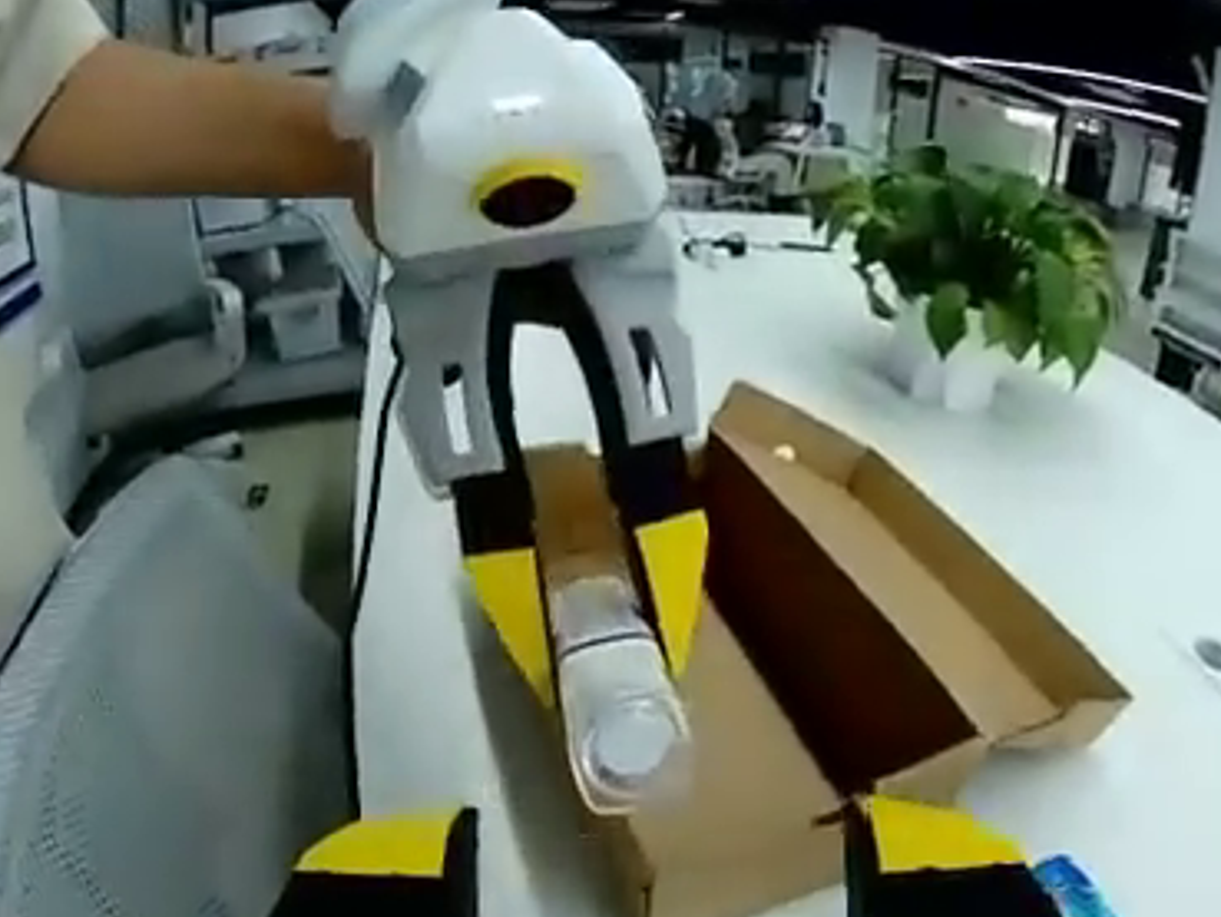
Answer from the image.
(1) Looking at the bottle near x=623, y=713, how wide is it? (in centimetres)
Solution: 2.6 centimeters
